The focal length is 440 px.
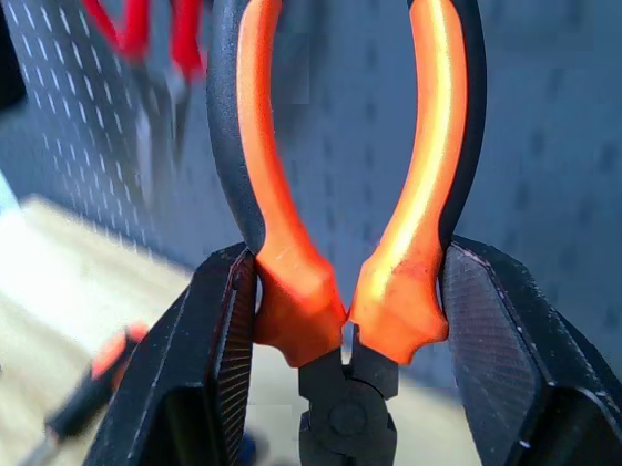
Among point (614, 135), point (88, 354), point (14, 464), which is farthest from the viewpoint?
point (88, 354)

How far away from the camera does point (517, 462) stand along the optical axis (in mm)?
66

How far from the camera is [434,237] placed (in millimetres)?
86

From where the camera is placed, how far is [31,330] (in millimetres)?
367

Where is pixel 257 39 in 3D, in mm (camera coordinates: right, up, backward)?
(-10, 37, -82)

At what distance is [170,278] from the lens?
39.8 centimetres

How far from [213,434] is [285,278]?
0.108 ft

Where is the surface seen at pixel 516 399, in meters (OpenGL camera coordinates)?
(0.030, -0.024, -0.065)

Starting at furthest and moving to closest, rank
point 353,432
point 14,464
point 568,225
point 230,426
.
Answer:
point 14,464 > point 568,225 > point 353,432 > point 230,426

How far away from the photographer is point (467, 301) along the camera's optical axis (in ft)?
0.273

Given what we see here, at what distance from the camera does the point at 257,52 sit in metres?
0.083

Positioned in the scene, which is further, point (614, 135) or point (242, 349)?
point (614, 135)

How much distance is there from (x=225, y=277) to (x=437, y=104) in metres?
0.052

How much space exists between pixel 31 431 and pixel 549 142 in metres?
0.352

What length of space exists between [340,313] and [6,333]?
1.266ft

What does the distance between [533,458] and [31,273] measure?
18.53 inches

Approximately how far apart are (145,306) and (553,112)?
33.2cm

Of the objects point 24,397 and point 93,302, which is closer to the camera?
point 24,397

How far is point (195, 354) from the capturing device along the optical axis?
0.206 ft

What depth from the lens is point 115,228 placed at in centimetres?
47.0

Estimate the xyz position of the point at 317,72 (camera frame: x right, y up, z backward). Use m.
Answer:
(0.003, 0.083, -0.225)

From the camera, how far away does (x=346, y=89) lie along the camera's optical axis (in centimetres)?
22.1

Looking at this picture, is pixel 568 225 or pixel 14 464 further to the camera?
pixel 14 464
